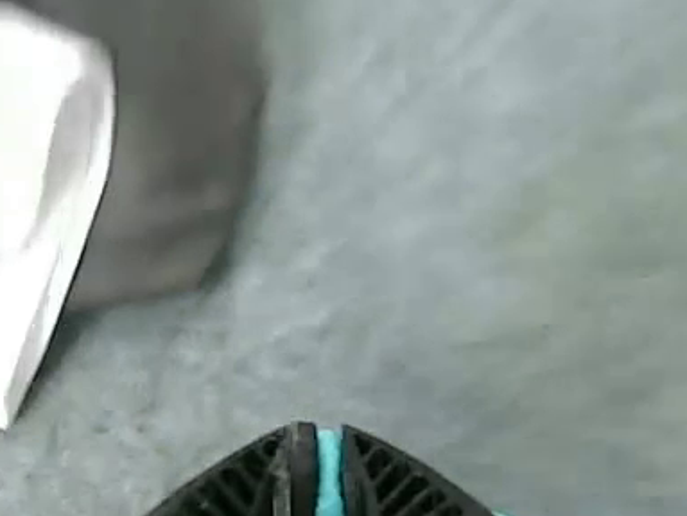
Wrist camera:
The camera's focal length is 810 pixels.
proximity winner point (646, 104) vs point (60, 318) = point (60, 318)
depth to point (185, 192) (cm) = 18.5
camera-to-point (235, 52) distance (cm) = 18.8
lens-to-point (156, 142) distance (cm) = 18.4
depth reading for point (158, 24) (cm) = 18.5
measured depth of point (182, 104) (cm) = 18.5
